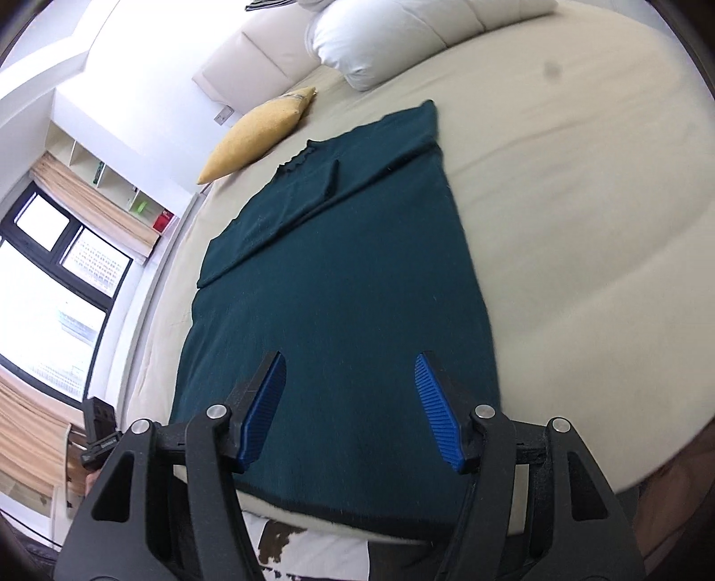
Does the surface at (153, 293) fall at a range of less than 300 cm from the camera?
Yep.
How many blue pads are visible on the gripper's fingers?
There are two blue pads visible on the gripper's fingers.
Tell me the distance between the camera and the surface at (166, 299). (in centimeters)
It's roughly 73.7 cm from the lens.
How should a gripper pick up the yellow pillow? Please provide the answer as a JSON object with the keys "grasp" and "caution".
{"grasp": "Pinch a corner or edge of the pillow and lift it gently.", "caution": "Allow for the pillow compressing and changing shape when squeezed."}
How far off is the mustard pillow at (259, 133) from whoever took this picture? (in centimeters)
I'd say 76.3 cm.
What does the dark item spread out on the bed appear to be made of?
Soft fabric
